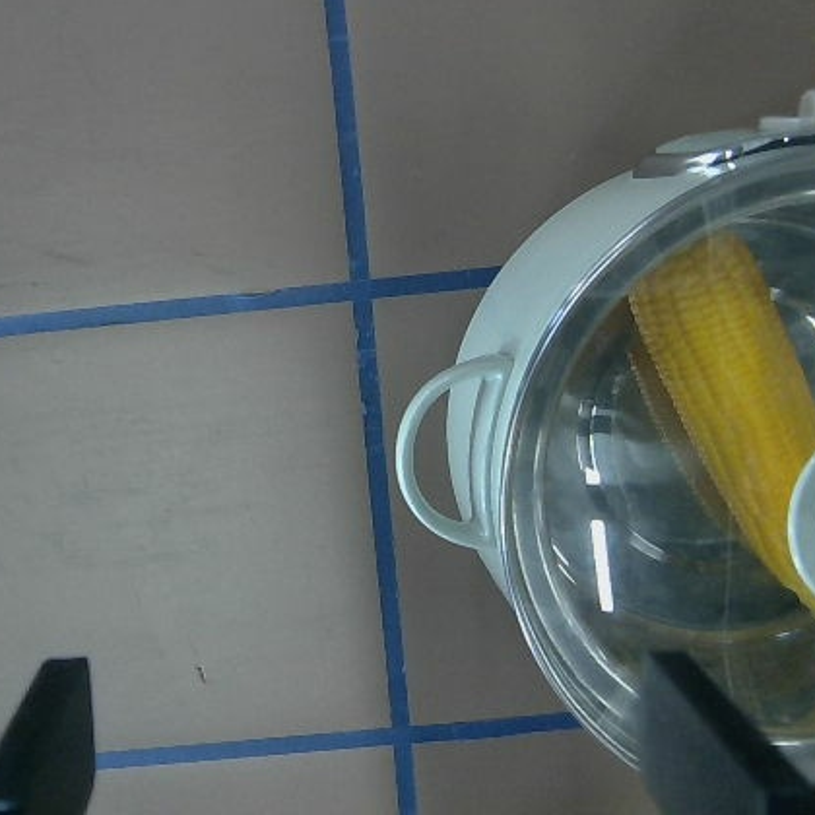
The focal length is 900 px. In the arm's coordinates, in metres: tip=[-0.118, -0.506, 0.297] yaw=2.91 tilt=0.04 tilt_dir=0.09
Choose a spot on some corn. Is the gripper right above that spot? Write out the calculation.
Corn: pixel (720, 350)
Going straight down, the gripper lands at: (335, 396)
Offset right in the image ≈ 0.151 m
Offset up in the image ≈ 0.034 m
Image right, in the arm's axes = (cos(yaw), sin(yaw)) = (cos(2.91), sin(2.91)) = (-0.973, 0.230)
Image up, in the arm's axes = (-sin(yaw), cos(yaw)) = (-0.230, -0.973)
Move = offset right × image right + offset up × image up = 0.151 × (-0.973, 0.230) + 0.034 × (-0.230, -0.973) = (-0.155, 0.002) m
Target = tip + move = (-0.118, -0.506) + (-0.155, 0.002) = (-0.273, -0.504) m
Distance to move = √((-0.155)² + 0.002²) = 0.155 m
Lined up (within 0.02 m)? 0.155 ≥ 0.02, so no
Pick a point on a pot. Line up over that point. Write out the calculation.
Pot: pixel (600, 515)
Going straight down, the gripper lands at: (335, 396)
Offset right in the image ≈ 0.122 m
Offset up in the image ≈ -0.049 m
Image right, in the arm's axes = (cos(yaw), sin(yaw)) = (cos(2.91), sin(2.91)) = (-0.973, 0.230)
Image up, in the arm's axes = (-sin(yaw), cos(yaw)) = (-0.230, -0.973)
Move = offset right × image right + offset up × image up = 0.122 × (-0.973, 0.230) + (-0.049) × (-0.230, -0.973) = (-0.107, 0.076) m
Target = tip + move = (-0.118, -0.506) + (-0.107, 0.076) = (-0.225, -0.430) m
Distance to move = √((-0.107)² + 0.076²) = 0.131 m
Lined up before moving (within 0.02 m)? 0.131 ≥ 0.02, so no
